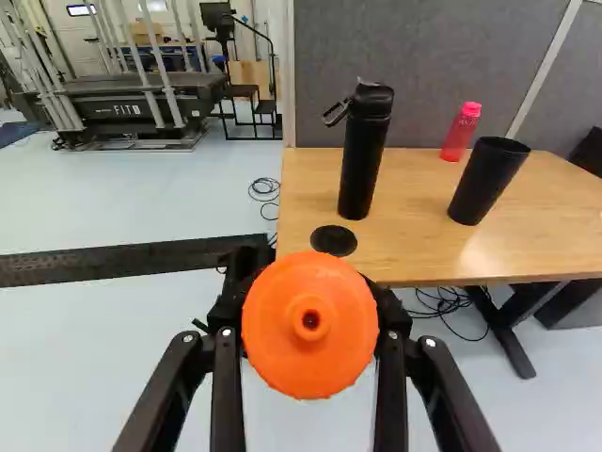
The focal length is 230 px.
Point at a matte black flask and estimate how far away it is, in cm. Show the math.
Pixel: (365, 154)
Edges: (337, 200), (365, 81)
Size in pixels = sqrt((365 - 337)**2 + (200 - 81)**2) = 122 px
Actual size ~ 21.5 cm
Distance from the camera = focal length * actual size / size in pixels = 230 * 21.5 / 122 = 40.5 cm
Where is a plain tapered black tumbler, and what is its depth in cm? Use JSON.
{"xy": [484, 185], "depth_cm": 42.5}
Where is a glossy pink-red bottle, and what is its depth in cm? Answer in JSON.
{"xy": [463, 131], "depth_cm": 68.1}
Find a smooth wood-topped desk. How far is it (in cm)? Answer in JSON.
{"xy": [415, 254], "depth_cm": 42.6}
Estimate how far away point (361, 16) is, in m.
0.607
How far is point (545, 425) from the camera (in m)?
0.710
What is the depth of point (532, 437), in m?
0.690
